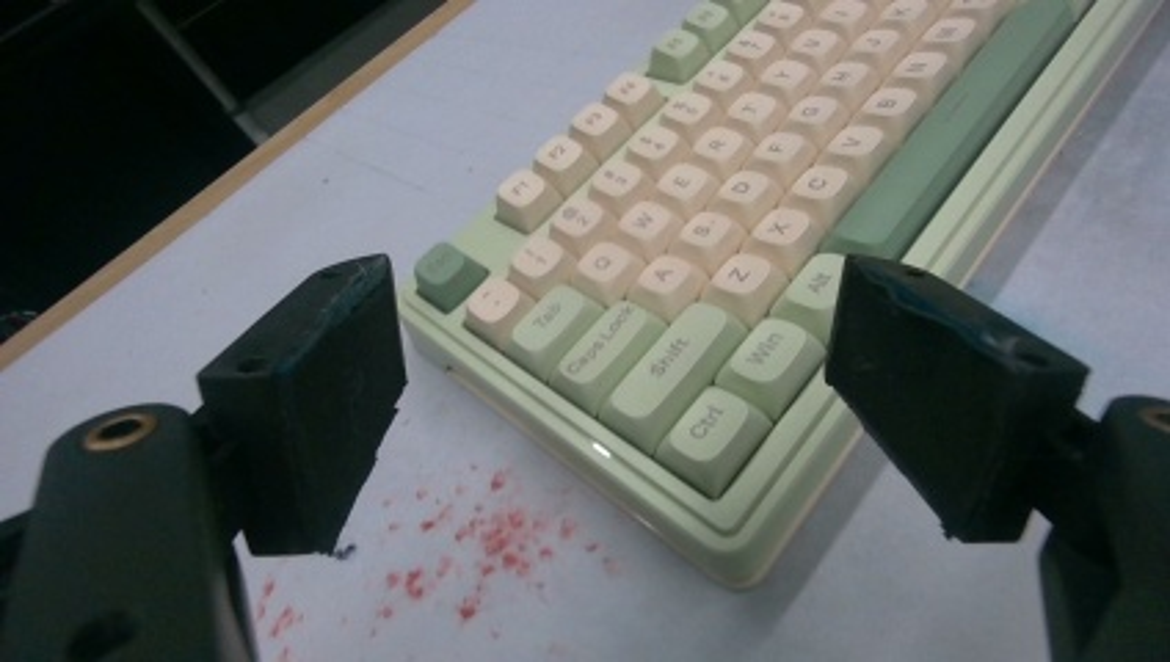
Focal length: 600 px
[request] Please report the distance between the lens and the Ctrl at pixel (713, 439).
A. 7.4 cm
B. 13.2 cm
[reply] B. 13.2 cm
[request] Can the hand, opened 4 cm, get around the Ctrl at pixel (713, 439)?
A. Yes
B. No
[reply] A. Yes
